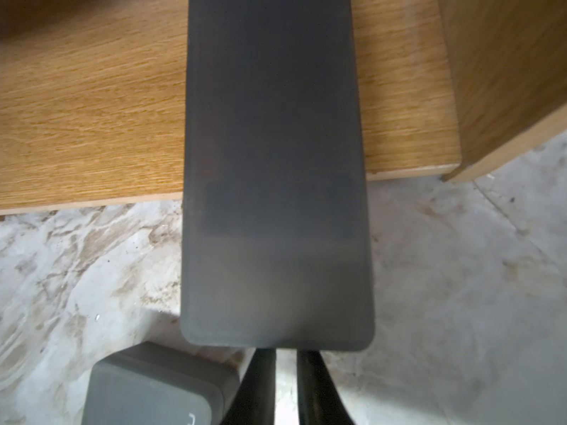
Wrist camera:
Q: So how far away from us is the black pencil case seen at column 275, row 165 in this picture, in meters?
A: 0.086
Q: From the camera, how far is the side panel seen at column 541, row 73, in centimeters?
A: 5.5
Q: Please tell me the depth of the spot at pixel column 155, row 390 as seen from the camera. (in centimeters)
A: 10.8
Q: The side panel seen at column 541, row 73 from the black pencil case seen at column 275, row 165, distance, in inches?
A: 2.8
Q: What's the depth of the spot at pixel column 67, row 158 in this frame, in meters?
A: 0.146
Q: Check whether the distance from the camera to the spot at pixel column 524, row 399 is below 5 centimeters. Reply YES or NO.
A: NO
